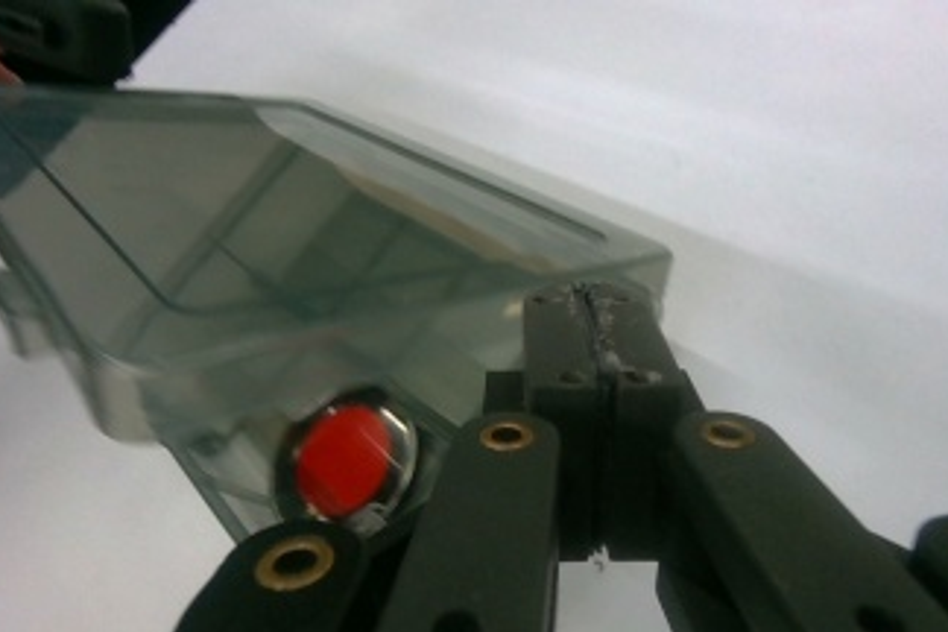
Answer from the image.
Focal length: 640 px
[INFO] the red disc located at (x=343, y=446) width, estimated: 0.038 metres.
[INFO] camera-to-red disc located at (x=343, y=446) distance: 0.230 metres.
